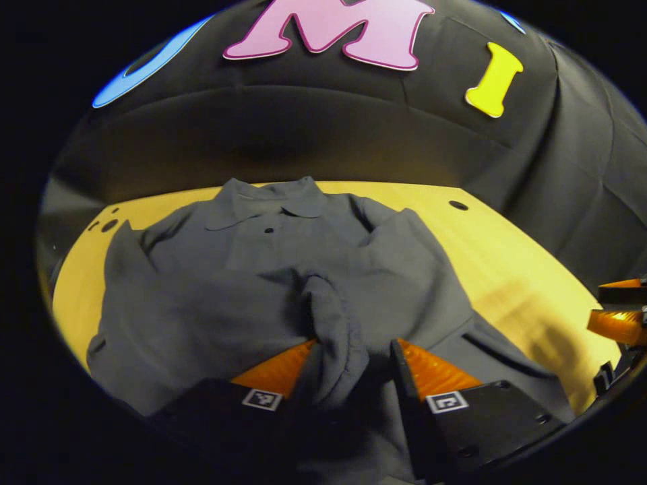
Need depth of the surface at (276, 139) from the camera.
381mm.
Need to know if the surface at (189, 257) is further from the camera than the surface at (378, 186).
No.
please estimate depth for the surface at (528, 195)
398mm.
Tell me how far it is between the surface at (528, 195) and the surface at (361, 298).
625mm.
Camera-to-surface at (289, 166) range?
446mm.
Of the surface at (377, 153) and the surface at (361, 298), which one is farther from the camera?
The surface at (377, 153).
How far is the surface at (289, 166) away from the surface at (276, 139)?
81mm.
